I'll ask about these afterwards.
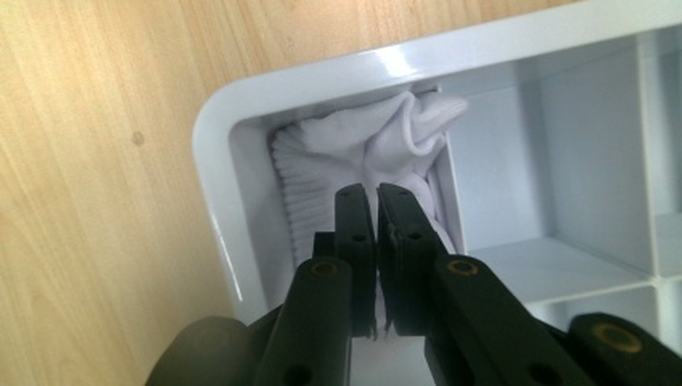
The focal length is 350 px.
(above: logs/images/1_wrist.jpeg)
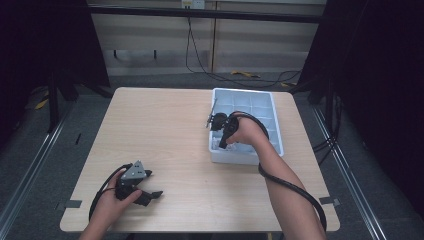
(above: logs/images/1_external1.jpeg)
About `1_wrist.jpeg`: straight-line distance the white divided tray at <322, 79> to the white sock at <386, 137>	21 millimetres
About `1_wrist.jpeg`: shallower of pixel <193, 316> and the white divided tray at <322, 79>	The white divided tray at <322, 79>
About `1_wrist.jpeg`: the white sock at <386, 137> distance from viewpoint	87 millimetres
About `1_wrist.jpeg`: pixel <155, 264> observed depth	174 millimetres
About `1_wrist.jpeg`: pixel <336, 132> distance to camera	90 millimetres
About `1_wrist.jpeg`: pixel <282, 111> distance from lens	83 millimetres
